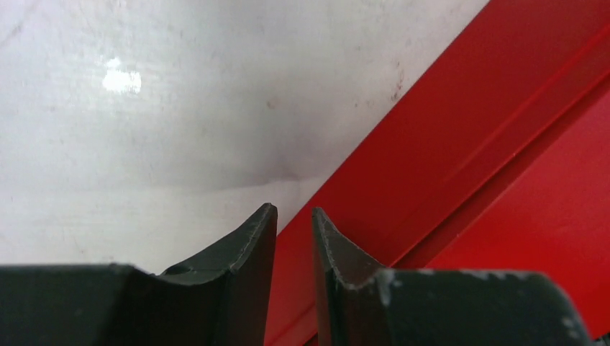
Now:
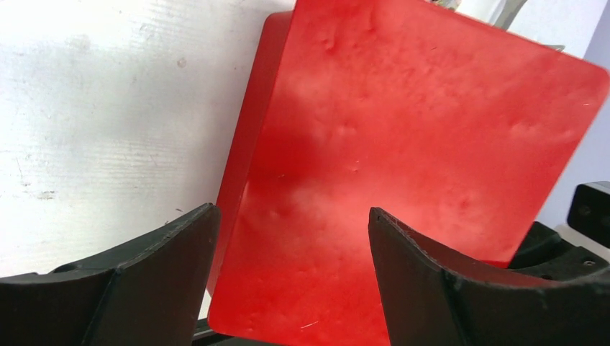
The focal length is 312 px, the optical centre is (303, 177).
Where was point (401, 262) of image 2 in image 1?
on the gripper
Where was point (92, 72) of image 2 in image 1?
[146, 124]
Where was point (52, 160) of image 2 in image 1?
[106, 227]
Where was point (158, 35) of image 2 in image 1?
[241, 63]
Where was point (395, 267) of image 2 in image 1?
on the gripper
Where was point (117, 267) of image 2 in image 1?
on the gripper
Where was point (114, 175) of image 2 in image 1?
[179, 241]
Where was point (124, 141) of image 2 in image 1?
[191, 206]
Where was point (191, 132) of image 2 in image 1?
[281, 192]
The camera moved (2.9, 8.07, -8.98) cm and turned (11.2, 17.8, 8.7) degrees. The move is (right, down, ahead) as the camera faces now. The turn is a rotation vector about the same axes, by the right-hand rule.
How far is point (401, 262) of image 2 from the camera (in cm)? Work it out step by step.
Match in image 1: it moves with the camera, so can't triangulate
Depth ≈ 9.8 cm
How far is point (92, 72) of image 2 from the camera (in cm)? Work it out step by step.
Match in image 1: (146, 124)
Lens distortion: small
With the camera's turn undone = (146, 124) rotated by (-11.2, -17.8, -8.7) degrees = (-5, 219)
Disparity in y = 219 − 72 = 147 px
Pixels from centre = 219 − 177 = 42 px
Depth = (focal length × move down − pixels from centre × move ahead) ÷ disparity = (312 × 8.07 − 42 × (-8.98)) ÷ 147 = (2517.84 − (-377.16)) ÷ 147 = 2895 ÷ 147 = 19.7 cm
